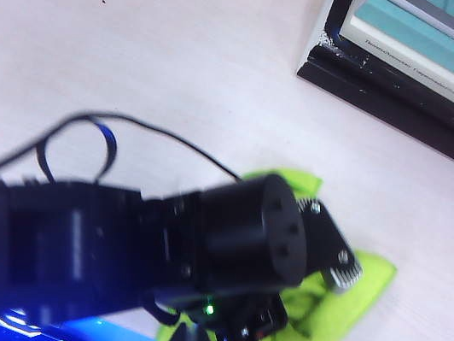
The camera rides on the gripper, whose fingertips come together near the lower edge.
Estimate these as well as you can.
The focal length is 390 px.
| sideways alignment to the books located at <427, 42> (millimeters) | 210 right |
